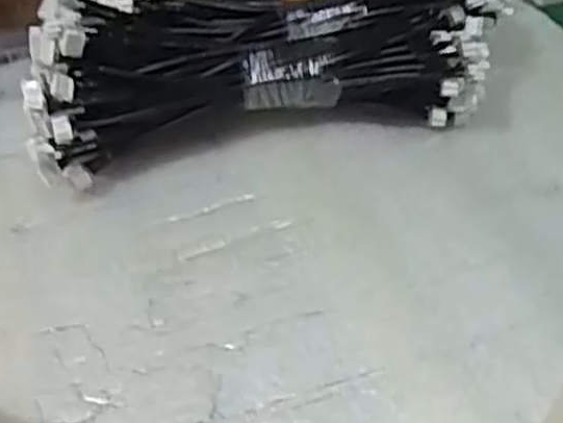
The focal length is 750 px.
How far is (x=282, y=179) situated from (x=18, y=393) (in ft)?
0.61

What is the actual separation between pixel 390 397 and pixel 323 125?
19.6 cm

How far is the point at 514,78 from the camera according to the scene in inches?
20.39

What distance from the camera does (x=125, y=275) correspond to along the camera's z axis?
15.25 inches

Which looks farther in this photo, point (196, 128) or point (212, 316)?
point (196, 128)

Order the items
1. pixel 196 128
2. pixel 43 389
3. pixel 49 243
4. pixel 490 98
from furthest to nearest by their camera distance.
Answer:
pixel 490 98
pixel 196 128
pixel 49 243
pixel 43 389

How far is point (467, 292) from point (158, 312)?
6.22 inches

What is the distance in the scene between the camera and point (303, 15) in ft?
1.61

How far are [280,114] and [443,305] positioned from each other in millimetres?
161

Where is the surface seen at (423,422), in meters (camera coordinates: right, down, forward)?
(0.064, 0.095, 0.330)

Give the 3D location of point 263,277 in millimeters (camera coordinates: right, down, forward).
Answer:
(-9, 34, 390)

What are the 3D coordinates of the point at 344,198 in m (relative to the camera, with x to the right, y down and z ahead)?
(0.036, -0.007, 0.432)

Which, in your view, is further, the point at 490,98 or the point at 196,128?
the point at 490,98

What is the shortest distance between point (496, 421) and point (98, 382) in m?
0.18

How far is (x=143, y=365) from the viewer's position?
0.35 metres

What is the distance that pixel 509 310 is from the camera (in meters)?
0.38

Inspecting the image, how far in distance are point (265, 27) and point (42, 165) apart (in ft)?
0.56

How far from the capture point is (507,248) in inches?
16.10

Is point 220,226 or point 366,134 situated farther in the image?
point 366,134

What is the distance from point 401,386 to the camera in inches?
13.52

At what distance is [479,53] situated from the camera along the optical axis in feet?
1.49

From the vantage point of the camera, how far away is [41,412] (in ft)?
1.08

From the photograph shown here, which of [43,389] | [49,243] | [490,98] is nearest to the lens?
[43,389]
